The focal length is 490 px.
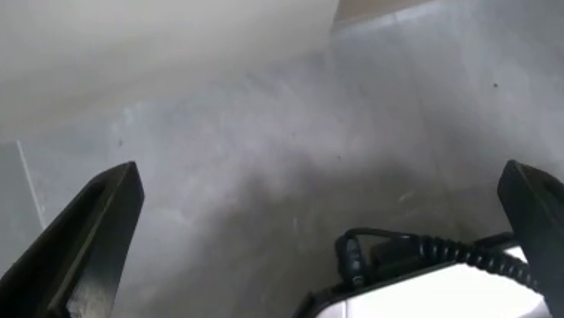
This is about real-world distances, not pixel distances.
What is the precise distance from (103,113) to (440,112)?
44.7 centimetres

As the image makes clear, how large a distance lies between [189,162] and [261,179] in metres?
0.098

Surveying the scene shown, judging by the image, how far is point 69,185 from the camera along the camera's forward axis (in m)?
0.626

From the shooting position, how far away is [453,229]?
26.01 inches

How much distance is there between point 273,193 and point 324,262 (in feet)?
0.379

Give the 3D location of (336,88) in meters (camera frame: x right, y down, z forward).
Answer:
(0.073, -0.094, 0.662)

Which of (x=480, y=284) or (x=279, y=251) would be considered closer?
(x=480, y=284)

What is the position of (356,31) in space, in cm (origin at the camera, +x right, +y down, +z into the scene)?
(10.2, -17.1, 67.0)

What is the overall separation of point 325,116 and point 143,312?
0.363 meters

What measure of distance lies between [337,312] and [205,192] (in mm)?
277

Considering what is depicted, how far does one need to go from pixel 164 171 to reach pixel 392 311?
13.75 inches

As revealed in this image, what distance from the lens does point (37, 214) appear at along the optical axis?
634 mm

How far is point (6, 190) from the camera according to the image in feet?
1.994

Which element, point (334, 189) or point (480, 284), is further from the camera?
point (334, 189)

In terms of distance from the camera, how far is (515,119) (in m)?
0.673

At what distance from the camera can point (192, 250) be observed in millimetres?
639

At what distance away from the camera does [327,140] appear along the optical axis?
0.658 meters

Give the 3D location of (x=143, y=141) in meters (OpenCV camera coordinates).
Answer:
(-0.180, -0.021, 0.631)

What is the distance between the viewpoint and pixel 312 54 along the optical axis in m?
0.661

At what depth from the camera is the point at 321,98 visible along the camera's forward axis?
66.0cm
